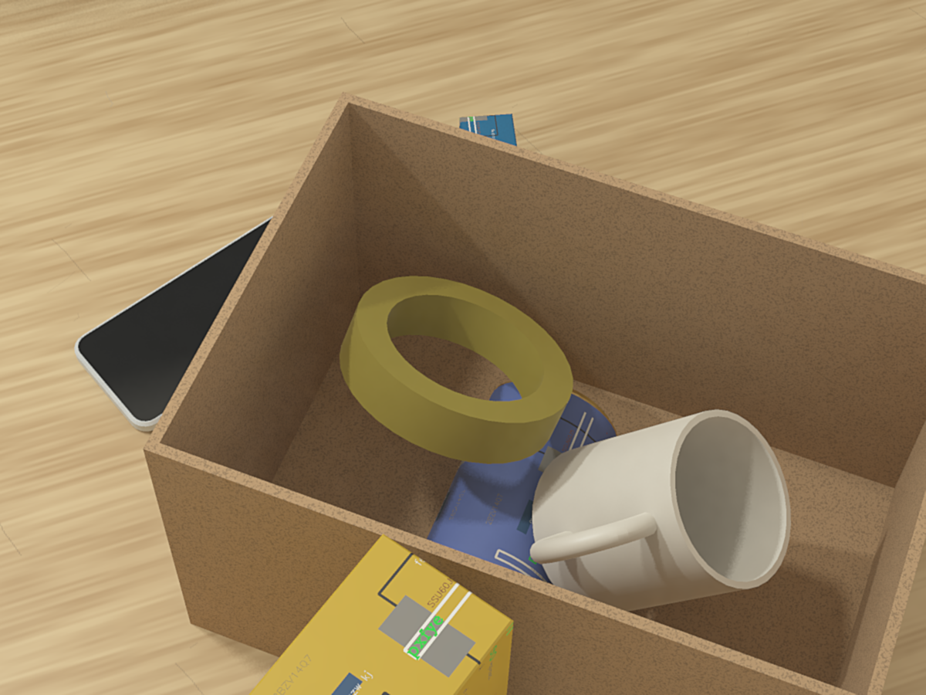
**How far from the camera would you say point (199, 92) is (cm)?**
~104.4 cm

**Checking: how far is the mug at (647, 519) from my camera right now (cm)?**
~75.9 cm

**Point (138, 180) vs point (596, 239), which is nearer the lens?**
point (596, 239)

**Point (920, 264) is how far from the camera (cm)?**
~98.6 cm

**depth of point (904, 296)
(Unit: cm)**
~78.4 cm

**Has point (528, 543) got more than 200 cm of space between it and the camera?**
nope

